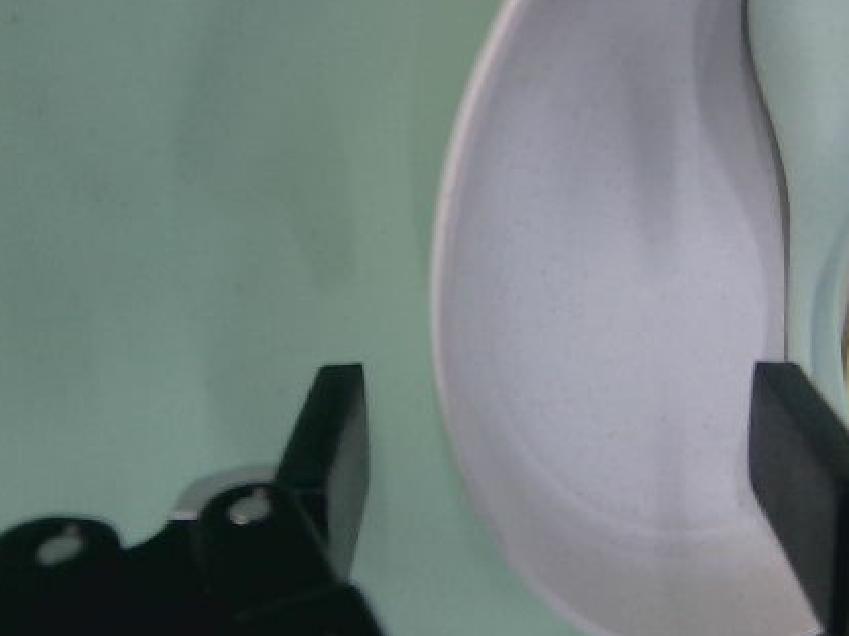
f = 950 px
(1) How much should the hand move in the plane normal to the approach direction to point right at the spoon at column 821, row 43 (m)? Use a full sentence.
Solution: It's 0.052 meters to the right and 0.059 meters up in the gripper's frame.
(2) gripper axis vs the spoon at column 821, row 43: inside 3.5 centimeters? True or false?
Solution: False.
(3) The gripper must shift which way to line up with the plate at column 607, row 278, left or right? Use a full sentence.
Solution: Relative to the gripper, the plate at column 607, row 278 is on the right.
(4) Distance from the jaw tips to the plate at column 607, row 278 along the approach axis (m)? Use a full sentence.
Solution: Along the tool axis, the plate at column 607, row 278 sits beyond the tool tip by 0.041 meters.
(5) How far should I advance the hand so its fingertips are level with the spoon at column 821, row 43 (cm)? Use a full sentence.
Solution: Measured along the approach axis, the fingertips are short of the spoon at column 821, row 43 by 4.2 centimeters.
